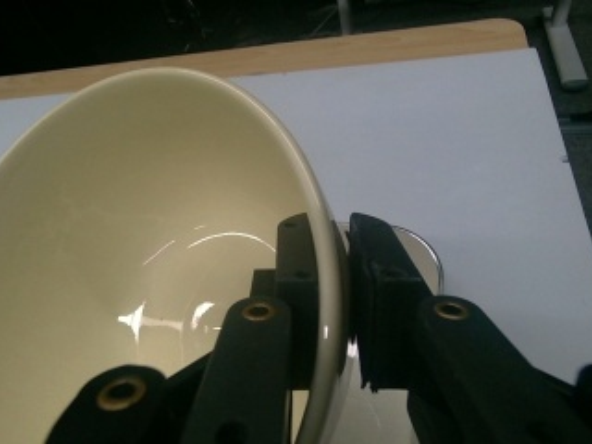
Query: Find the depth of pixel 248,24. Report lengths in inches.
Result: Close to 76.6 in.
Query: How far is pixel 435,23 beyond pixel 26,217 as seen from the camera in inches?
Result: by 57.8 in
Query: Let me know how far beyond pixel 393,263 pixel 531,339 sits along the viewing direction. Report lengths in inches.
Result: My estimate is 3.6 in.
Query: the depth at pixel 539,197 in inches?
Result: About 8.5 in from the camera.
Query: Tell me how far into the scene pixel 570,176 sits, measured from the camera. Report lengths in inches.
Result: The camera is 8.7 in from pixel 570,176.
